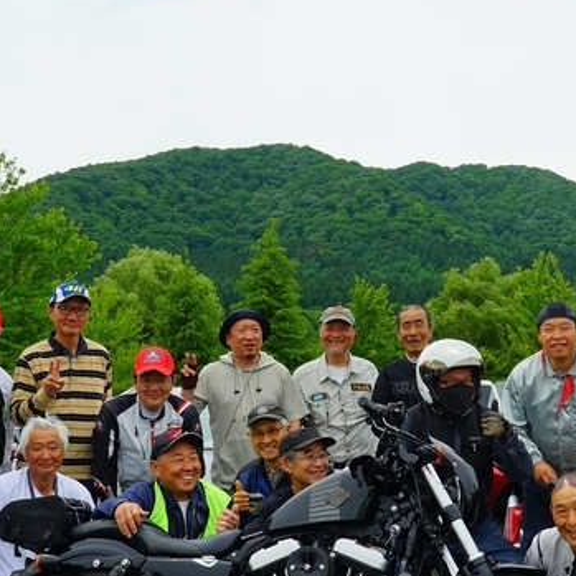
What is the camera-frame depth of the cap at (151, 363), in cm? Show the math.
Edges: (134, 361), (174, 361)
Physical span across the line of sight ~ 17.2 cm
Span in the image = 174 - 134 = 40 px
Focal length ~ 880 px
Depth = focal length * physical span / span in the image = 880 * 17.2 / 40 = 378.4 cm
